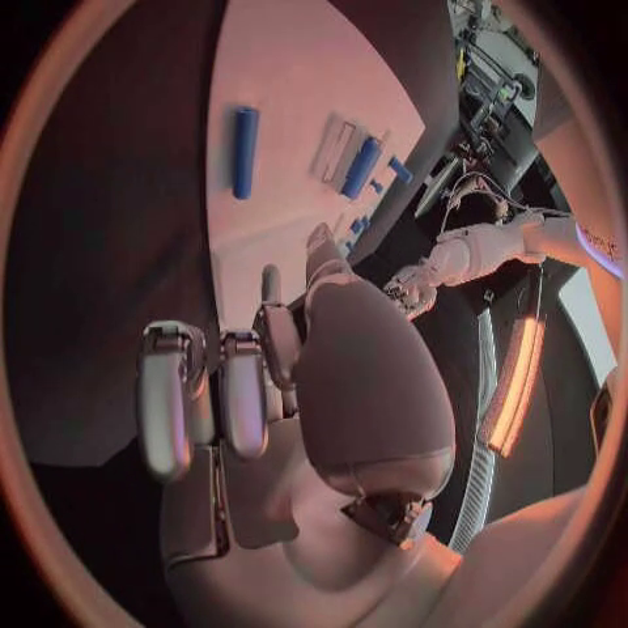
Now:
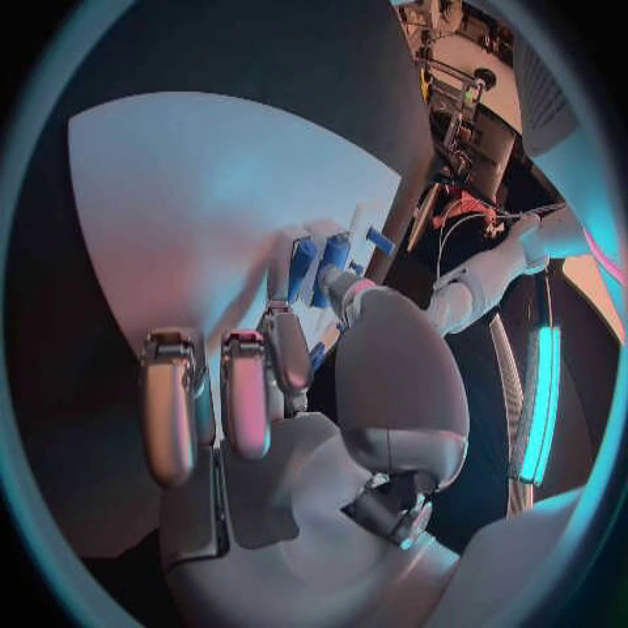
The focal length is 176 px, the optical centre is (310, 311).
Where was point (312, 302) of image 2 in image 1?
[342, 190]
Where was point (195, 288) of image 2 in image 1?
[270, 118]
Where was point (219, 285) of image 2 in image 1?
[285, 128]
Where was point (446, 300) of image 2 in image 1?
[448, 249]
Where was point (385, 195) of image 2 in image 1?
[409, 135]
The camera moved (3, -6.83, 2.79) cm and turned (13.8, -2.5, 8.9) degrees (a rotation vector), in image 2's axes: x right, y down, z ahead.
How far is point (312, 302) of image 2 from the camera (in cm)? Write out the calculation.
In image 1: (342, 190)
Lens distortion: too large to triangulate
Estimated depth ≈ 17.8 cm
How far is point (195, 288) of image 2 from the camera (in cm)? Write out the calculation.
In image 1: (270, 118)
Lens distortion: too large to triangulate
Estimated depth ≈ 9.2 cm
